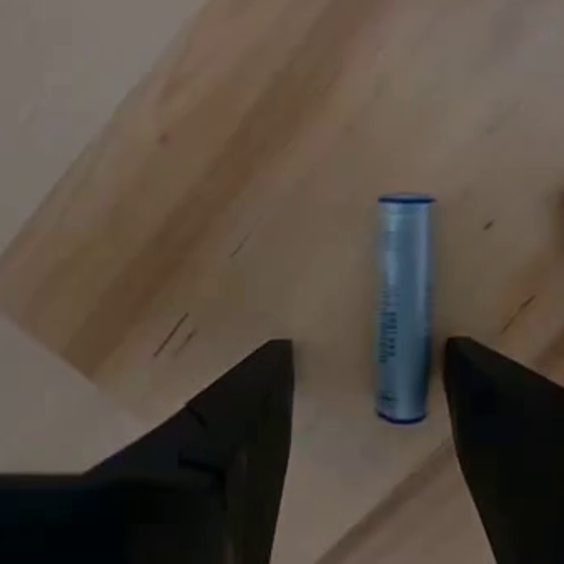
fingers to the blue-and-silver battery at pixel x=406, y=305 how far
1) 1.6cm
2) 3.6cm
Answer:
1) 1.6cm
